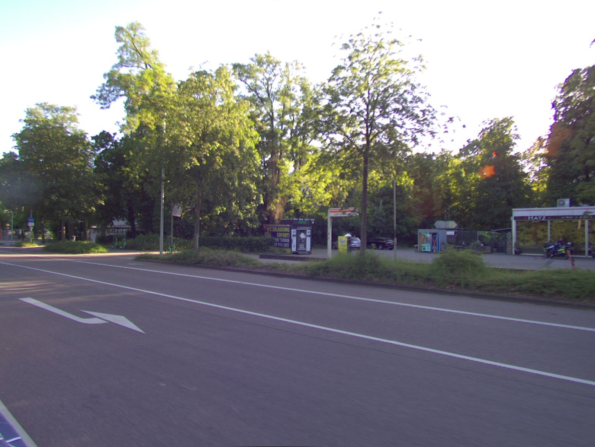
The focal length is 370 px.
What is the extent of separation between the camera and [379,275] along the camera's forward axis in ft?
41.7

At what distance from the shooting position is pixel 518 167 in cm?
4888

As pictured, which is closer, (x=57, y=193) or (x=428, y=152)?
(x=428, y=152)

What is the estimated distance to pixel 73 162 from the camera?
31896 mm

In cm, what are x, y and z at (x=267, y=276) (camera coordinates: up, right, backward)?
(-210, -122, -1496)

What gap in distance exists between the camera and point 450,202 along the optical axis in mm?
54814

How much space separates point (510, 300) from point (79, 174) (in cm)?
3506

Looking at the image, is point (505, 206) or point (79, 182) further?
point (505, 206)

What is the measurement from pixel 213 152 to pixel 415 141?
30.5 ft

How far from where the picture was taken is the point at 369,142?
46.6ft

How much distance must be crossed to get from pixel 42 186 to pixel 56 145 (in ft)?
13.4

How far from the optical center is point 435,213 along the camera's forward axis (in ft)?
198

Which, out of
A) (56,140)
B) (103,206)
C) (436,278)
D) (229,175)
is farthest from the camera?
(103,206)

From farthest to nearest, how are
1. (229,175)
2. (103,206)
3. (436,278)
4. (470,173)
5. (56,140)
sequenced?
(470,173) → (103,206) → (56,140) → (229,175) → (436,278)

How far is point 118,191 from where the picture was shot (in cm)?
3747

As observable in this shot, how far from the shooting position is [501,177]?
47815 millimetres

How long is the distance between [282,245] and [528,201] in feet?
109

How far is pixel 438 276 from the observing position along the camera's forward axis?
459 inches

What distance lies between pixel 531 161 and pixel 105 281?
283 feet

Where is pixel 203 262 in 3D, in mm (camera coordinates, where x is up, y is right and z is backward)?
(-1875, -4714, -18395)

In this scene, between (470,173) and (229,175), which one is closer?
(229,175)

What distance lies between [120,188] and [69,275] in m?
26.4

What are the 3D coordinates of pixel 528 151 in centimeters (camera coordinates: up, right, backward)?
(1466, 4867, -8103)
